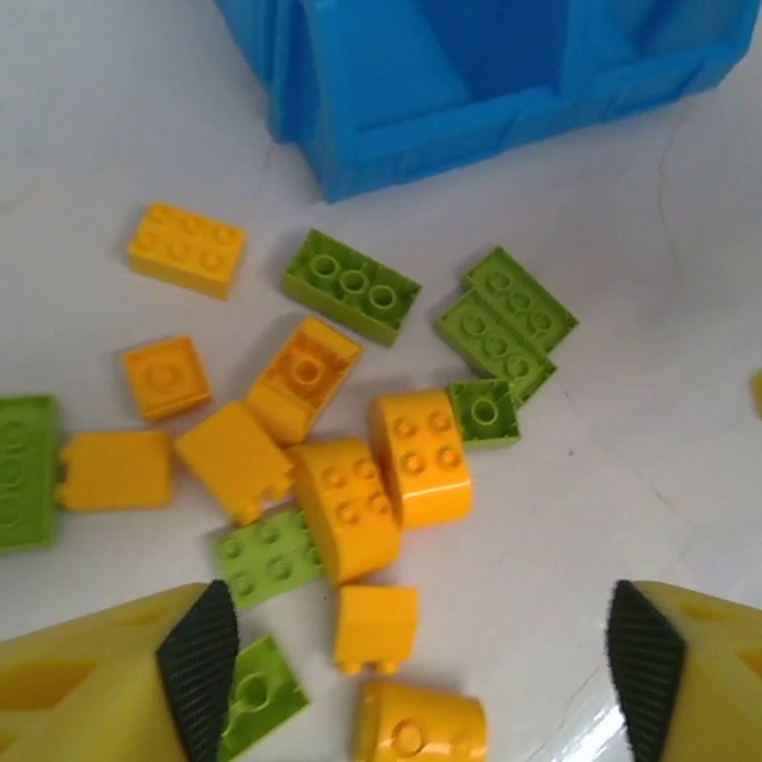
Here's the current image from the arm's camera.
**Question:** Estimate the distance from the camera to the yellow brick at [178, 246].
**Answer:** Approx. 0.295 meters

**Question:** Estimate the distance from the camera to the orange-yellow brick at [415, 432].
**Answer:** Approx. 0.268 meters

**Question:** The yellow brick at [178, 246] less wide than 0.045 meters? (Y/N)
**Answer:** Y

**Question:** length the orange-yellow brick at [415, 432] please
**Answer:** Approx. 0.057 meters

**Question:** Not the length, the width: how wide is the orange-yellow brick at [415, 432]?
**Answer:** Approx. 0.037 meters

**Question:** Let me know the length of the yellow brick at [178, 246].
**Answer:** Approx. 0.049 meters

